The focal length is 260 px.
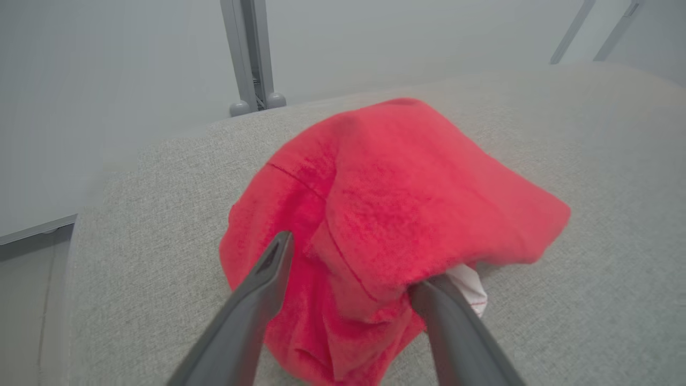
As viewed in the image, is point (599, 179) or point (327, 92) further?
point (327, 92)

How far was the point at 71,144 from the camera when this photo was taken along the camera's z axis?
1.425 ft

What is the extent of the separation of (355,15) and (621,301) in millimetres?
574

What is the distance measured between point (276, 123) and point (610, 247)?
273 millimetres

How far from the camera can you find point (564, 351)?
4.90 inches

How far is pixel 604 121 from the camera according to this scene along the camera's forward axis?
0.282 meters

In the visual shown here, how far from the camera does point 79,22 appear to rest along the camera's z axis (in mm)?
335

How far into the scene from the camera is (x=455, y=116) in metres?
0.263

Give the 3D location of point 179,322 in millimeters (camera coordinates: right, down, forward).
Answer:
(-79, 64, 127)

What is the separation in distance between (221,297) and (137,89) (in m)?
0.462

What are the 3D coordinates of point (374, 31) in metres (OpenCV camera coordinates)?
(0.071, -0.346, 0.566)

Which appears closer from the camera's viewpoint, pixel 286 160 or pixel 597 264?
pixel 286 160

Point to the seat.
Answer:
[589, 161]

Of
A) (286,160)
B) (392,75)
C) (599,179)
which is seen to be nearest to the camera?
(286,160)

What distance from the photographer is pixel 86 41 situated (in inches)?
13.88

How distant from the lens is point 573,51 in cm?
82.5

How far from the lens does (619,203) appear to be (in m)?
0.197

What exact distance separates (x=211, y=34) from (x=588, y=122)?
0.537 m
